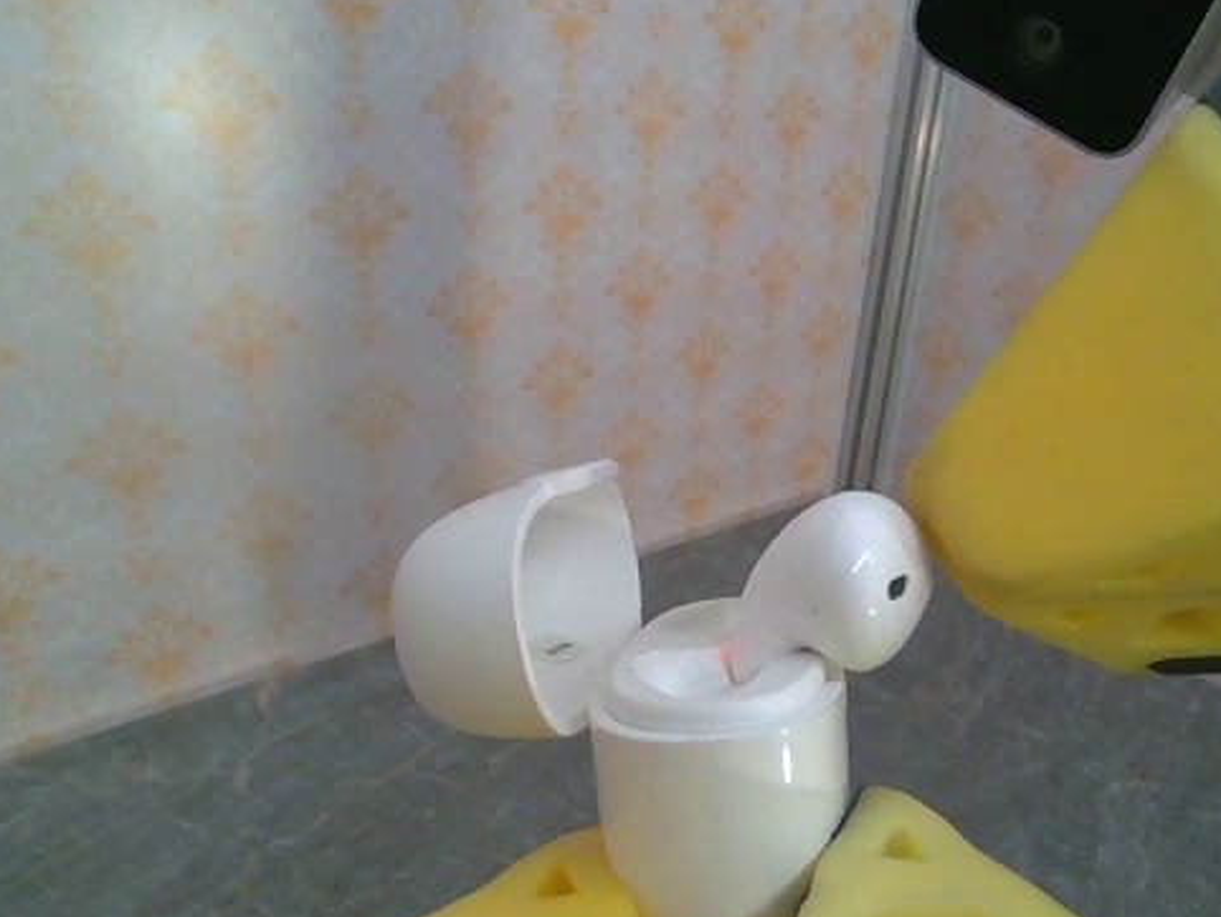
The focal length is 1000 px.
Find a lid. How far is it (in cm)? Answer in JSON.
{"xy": [502, 601], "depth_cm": 7.3}
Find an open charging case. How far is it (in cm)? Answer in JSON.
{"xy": [705, 776], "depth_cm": 7.2}
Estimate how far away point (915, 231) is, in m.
0.878
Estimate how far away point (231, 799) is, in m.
0.538
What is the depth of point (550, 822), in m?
0.545
